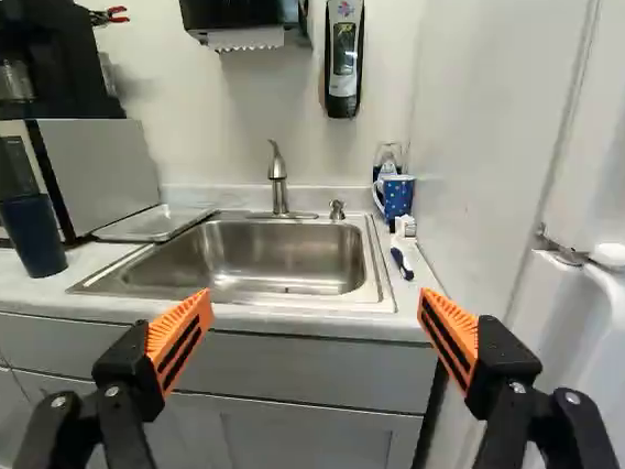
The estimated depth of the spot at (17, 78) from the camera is 27.0 inches.
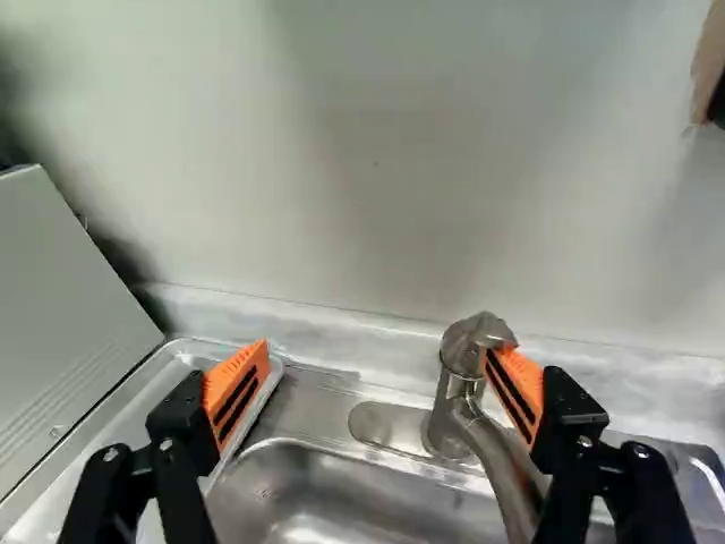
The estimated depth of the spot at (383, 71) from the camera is 8.7 inches.
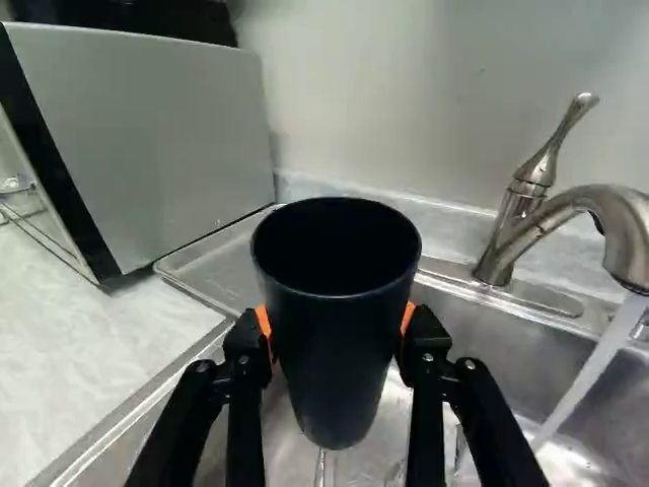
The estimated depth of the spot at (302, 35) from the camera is 17.9 inches.
